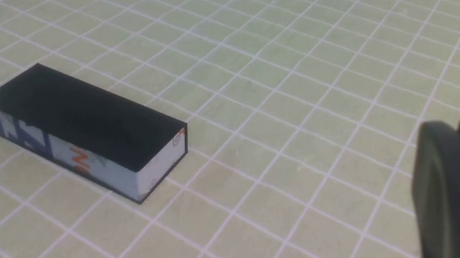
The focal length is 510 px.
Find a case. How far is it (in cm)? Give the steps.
Position in the image: (85, 129)
Edge pixels: (70, 170), (103, 90)
Apparent size = √((103 - 70)² + (170 - 90)²) = 87 px
Actual size ≈ 7.4 cm
Distance from the camera = focal length · actual size / apparent size = 510 · 7.4 / 87 = 43.4 cm
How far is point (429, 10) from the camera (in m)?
0.743
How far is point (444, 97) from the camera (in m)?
0.575
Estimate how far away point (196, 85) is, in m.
0.570
